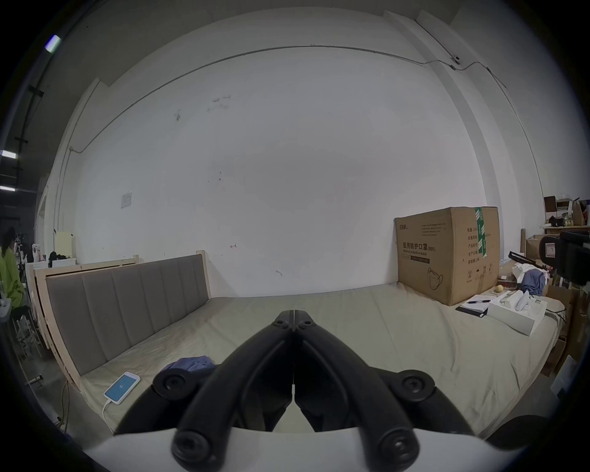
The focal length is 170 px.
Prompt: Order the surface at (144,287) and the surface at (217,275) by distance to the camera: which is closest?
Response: surface at (144,287)

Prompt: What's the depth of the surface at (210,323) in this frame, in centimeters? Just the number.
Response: 78

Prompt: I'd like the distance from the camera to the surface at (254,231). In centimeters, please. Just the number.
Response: 127

